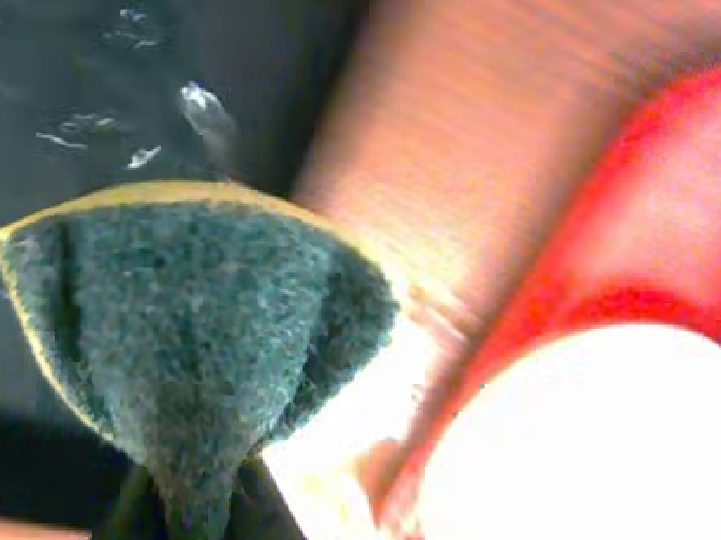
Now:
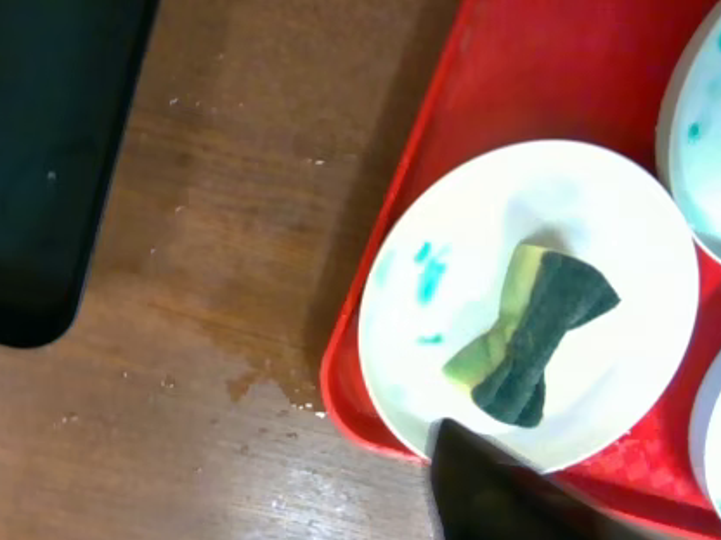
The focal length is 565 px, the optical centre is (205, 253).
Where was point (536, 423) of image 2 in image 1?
out of view
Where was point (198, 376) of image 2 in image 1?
hidden
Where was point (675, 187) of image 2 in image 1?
out of view
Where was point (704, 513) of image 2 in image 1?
out of view
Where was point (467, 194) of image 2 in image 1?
[589, 398]
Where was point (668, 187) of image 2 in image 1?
out of view
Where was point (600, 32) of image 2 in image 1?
out of view
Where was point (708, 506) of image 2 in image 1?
out of view
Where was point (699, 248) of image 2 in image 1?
out of view
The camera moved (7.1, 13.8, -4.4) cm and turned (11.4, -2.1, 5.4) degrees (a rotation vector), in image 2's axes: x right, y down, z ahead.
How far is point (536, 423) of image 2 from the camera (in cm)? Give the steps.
Match in image 1: out of view, so can't triangulate
Estimated depth: about 29.4 cm
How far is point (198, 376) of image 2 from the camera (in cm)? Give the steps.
Match in image 1: hidden, so can't triangulate
Estimated depth: about 31.0 cm
